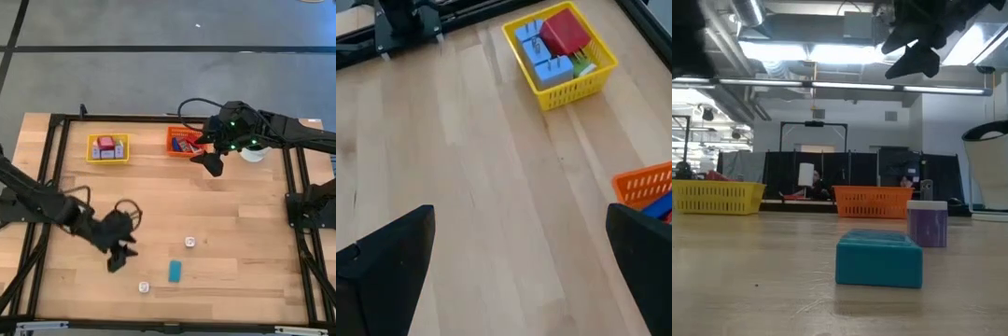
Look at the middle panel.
* **the yellow tray located at (x=561, y=47) vertical alignment error from the gripper axis, hand camera (cm; count down as positive):** -6.3
* **L/R of the yellow tray located at (x=561, y=47) w.r.t. gripper:** right
* **end effector to the yellow tray located at (x=561, y=47) axial (cm):** 33.8
